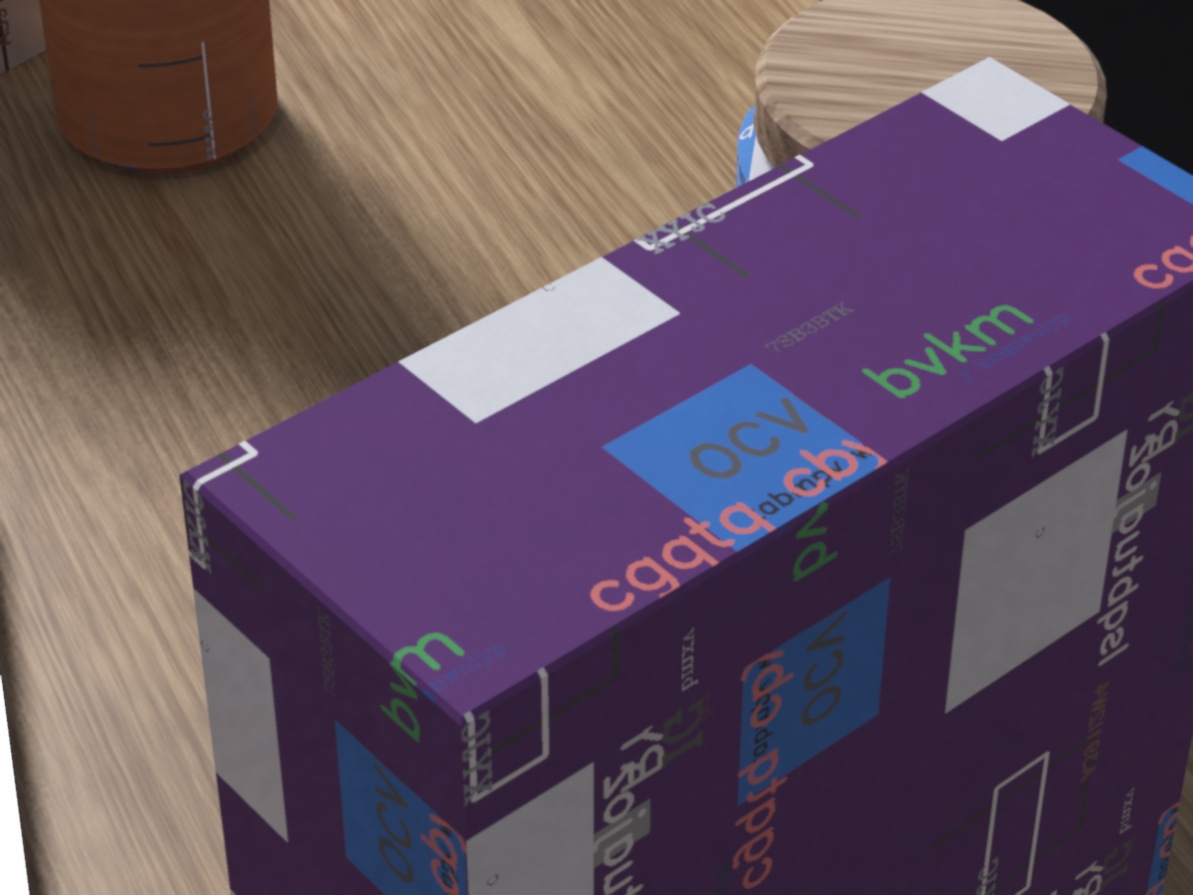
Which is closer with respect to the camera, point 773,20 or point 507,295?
point 507,295

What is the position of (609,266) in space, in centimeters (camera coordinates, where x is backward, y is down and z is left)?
(-43.0, -2.6, -0.2)

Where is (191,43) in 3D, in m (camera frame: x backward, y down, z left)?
(-0.795, -0.108, 0.108)

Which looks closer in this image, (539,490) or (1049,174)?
(539,490)

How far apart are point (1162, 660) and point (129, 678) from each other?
0.913ft

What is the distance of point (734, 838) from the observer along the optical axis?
420 mm

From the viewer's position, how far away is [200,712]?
67.0 cm

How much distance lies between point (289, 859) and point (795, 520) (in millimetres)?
94

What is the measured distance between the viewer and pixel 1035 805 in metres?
0.48

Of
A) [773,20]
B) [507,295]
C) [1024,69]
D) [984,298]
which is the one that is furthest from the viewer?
[773,20]

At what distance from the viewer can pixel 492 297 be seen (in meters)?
0.78

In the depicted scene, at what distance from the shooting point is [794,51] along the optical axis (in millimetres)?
618

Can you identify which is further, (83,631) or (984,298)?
(83,631)

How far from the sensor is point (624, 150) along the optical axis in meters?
0.83

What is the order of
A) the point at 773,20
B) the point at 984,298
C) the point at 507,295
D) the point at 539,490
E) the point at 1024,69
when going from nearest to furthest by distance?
the point at 539,490 → the point at 984,298 → the point at 1024,69 → the point at 507,295 → the point at 773,20

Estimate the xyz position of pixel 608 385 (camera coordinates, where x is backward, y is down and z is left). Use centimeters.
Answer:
(-40.9, -0.9, -0.2)

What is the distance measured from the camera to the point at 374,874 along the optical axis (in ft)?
1.32

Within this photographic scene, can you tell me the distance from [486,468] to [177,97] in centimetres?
43.1

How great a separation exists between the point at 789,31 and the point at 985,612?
220 millimetres

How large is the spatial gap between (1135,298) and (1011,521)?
0.04 m

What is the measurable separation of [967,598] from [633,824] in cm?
6.4

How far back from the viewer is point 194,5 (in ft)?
2.59

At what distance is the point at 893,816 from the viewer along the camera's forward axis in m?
0.45
